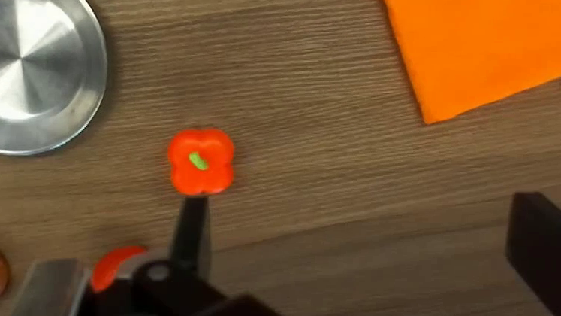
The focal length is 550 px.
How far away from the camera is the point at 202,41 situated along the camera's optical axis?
40.9 cm

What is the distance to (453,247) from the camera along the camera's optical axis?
18.34 inches

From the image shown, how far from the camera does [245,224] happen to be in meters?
0.448

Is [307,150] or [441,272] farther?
[441,272]

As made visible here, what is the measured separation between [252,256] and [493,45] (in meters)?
0.248

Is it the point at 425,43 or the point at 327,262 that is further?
the point at 327,262

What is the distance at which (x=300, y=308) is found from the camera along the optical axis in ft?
1.540

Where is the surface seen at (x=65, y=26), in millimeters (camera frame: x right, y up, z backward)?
(-156, 95, -395)

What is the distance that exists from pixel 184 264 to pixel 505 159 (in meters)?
0.388

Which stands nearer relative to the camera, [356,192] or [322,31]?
[322,31]

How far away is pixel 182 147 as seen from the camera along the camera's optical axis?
37.7 centimetres

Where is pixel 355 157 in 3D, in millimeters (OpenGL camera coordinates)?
(60, 0, -442)

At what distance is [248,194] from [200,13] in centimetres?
14.5

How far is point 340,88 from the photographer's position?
42.6 centimetres

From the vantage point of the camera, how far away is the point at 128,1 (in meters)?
0.397

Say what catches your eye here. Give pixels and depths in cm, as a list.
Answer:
- red pepper [202, 165]: 36.5 cm
- pan [8, 56]: 39.7 cm

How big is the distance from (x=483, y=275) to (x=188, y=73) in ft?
0.977

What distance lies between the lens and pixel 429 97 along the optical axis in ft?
1.383
